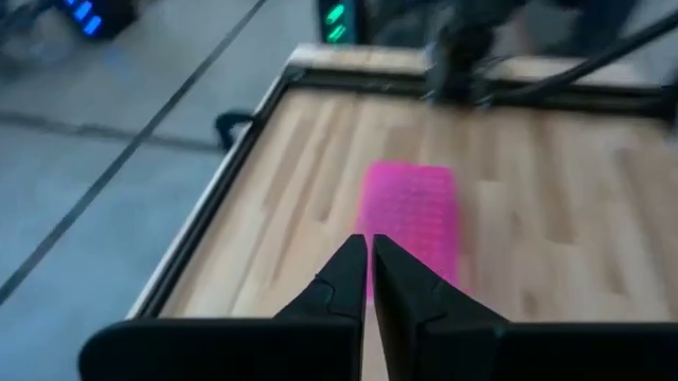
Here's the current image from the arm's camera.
Looking through the camera, the surface at [66, 148] is about 7 feet away.
Along the camera's viewing axis, the surface at [88, 274] is 5 feet out.
Between the surface at [140, 206] and the surface at [452, 222], the one closer to the camera is the surface at [452, 222].
The depth of the surface at [108, 132] is 7 feet.
The Euclidean distance from the surface at [66, 148] to the surface at [84, 219] measures 2 feet.
Going straight from the surface at [88, 274] to the surface at [104, 115] covers 4 feet.
